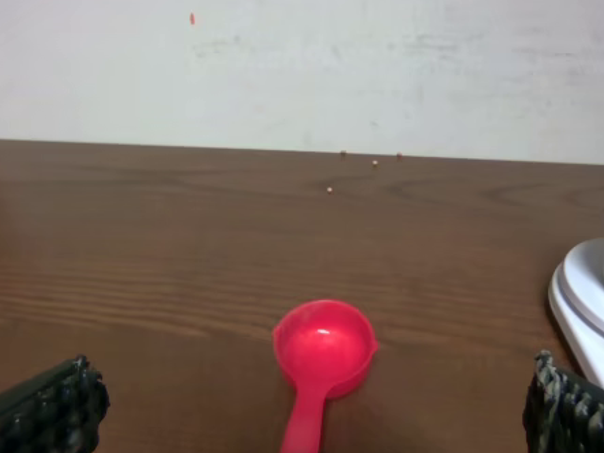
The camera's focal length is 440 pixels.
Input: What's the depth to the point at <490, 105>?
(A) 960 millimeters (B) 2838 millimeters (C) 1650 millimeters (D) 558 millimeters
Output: D
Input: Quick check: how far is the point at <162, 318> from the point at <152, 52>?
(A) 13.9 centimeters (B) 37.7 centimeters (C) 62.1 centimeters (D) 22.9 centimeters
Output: B
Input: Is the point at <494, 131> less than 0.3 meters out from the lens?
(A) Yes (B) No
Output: B
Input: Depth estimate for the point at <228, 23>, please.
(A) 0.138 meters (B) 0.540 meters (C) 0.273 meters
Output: B
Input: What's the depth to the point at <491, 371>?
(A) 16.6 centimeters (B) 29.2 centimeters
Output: B
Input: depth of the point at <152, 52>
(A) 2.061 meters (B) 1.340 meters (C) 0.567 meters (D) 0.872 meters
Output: C
